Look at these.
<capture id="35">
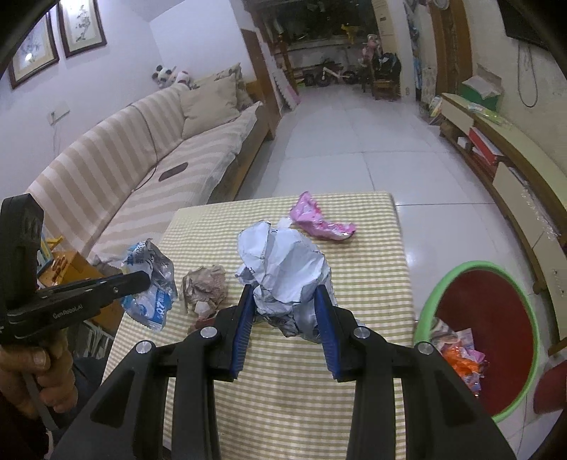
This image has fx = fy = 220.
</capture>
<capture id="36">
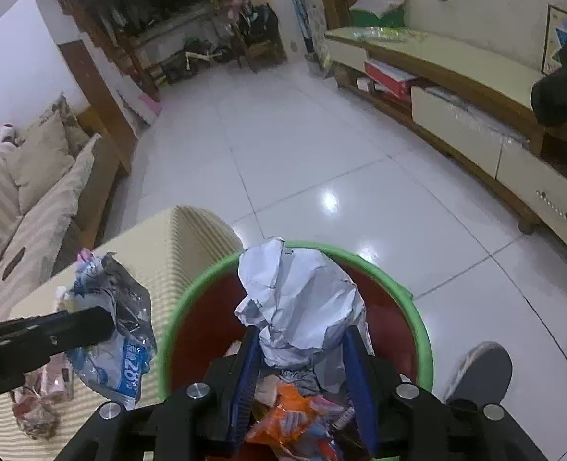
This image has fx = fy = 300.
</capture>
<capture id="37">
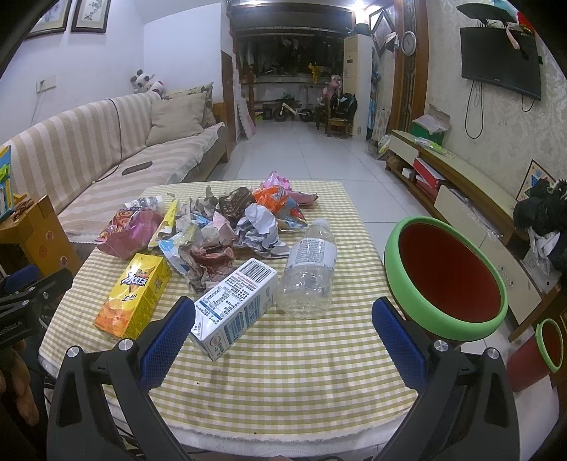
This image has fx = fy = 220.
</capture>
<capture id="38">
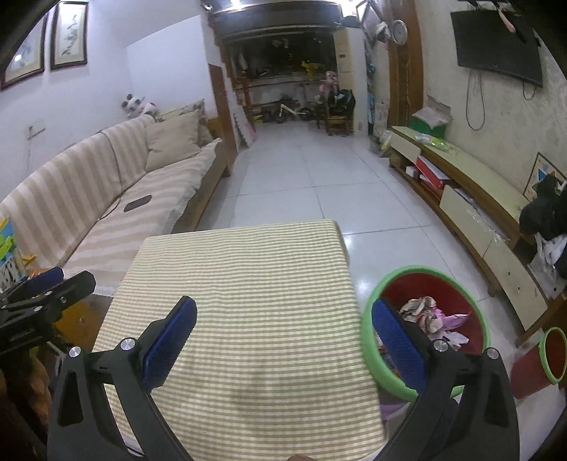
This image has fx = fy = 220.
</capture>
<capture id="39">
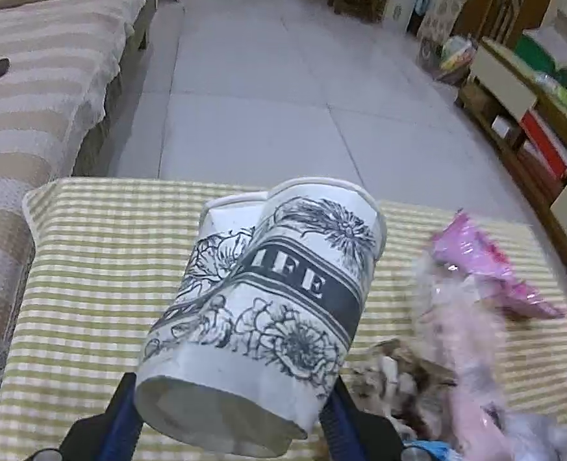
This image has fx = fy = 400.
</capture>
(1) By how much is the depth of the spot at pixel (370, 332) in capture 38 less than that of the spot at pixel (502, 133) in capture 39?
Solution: 1283 millimetres
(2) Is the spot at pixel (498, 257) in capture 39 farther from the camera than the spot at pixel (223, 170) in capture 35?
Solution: no
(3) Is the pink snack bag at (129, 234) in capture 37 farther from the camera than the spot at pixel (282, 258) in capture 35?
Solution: yes
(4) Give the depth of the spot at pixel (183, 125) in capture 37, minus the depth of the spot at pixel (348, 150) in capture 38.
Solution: -893 millimetres
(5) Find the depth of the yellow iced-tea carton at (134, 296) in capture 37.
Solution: 210 millimetres
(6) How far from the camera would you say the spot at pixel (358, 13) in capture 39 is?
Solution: 2674 millimetres
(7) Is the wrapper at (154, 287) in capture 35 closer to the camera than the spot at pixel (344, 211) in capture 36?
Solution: yes
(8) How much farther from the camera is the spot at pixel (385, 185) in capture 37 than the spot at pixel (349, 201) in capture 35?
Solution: 1179 millimetres
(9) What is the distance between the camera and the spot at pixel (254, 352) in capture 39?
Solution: 91 millimetres
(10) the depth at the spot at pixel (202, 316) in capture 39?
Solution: 97 millimetres
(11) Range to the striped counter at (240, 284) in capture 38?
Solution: 411 millimetres
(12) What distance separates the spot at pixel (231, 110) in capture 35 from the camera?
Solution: 1324 millimetres
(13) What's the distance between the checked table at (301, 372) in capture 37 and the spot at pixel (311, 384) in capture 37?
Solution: 16 millimetres
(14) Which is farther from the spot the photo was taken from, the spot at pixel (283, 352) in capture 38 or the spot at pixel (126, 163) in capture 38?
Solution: the spot at pixel (126, 163) in capture 38
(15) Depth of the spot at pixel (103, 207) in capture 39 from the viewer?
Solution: 311 millimetres
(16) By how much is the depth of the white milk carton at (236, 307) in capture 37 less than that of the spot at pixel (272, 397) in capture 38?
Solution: 57 millimetres
